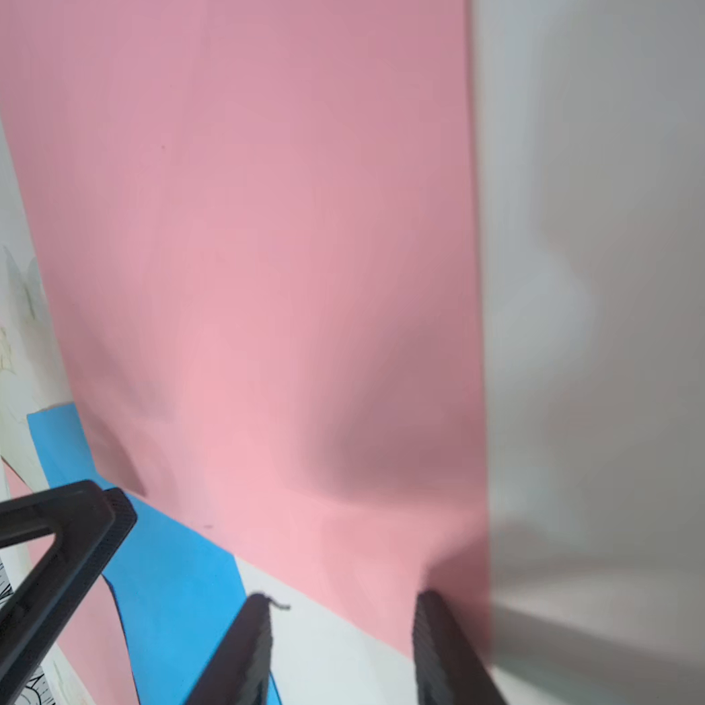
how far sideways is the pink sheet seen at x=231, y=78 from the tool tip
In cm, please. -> left: 2.2 centimeters
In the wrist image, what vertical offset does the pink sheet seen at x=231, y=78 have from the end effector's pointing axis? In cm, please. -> up: 9.2 centimeters
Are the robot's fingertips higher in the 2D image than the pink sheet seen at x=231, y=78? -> no
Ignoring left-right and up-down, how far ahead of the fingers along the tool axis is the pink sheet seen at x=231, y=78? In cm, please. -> around 3.2 centimeters
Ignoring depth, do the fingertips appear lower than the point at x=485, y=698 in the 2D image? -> no
